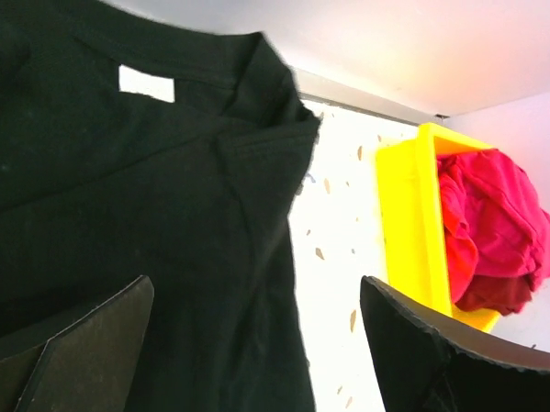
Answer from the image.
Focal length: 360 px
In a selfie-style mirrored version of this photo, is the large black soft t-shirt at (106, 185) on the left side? no
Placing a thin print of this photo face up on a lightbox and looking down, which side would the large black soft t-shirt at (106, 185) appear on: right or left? left
